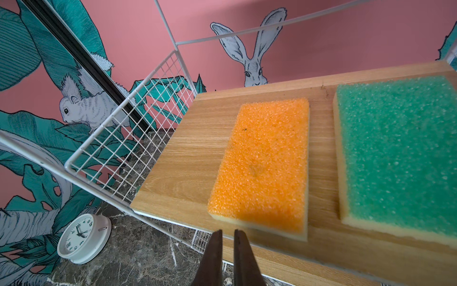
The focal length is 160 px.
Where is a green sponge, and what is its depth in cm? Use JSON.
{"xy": [400, 153], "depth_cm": 9.9}
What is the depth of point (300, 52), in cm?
36.7
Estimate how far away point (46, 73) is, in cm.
46.0
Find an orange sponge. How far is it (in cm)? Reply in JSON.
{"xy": [266, 163], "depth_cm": 12.5}
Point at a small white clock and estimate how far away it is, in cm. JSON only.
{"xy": [82, 237], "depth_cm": 42.3}
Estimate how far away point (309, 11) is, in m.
0.311
